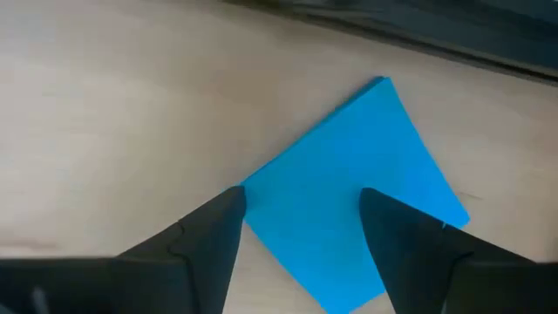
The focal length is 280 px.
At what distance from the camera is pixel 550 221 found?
0.401 feet

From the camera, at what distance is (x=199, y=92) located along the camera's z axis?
3.77 inches

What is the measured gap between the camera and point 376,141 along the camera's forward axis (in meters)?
0.101

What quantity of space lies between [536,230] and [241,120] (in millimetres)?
137

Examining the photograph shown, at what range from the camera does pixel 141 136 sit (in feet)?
0.319

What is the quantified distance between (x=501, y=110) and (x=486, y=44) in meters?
0.028

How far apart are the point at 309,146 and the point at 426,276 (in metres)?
0.053

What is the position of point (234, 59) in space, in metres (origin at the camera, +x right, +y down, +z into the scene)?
(-0.014, -0.033, 0.094)

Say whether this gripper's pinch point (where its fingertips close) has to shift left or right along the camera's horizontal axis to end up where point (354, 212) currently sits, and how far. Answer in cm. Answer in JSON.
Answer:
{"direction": "right", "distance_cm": 1.9}

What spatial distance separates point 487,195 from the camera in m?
0.117

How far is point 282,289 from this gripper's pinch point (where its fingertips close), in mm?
38

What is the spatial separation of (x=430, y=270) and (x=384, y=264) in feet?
0.074

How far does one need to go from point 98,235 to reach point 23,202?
27 mm

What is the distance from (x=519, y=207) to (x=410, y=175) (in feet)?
0.190

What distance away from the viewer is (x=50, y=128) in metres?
0.094

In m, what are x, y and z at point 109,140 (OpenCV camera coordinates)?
(-0.058, -0.006, 0.096)

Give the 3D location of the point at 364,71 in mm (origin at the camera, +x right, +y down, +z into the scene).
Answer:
(31, -30, 100)

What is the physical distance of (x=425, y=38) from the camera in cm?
9.6

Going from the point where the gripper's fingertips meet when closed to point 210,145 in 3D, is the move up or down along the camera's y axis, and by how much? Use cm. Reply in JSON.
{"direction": "up", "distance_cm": 2.3}

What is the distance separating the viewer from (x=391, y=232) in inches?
3.25

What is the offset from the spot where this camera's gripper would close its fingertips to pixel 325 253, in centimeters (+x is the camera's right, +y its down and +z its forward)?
(0.9, 1.9, 0.2)

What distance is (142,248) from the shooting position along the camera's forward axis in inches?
2.37
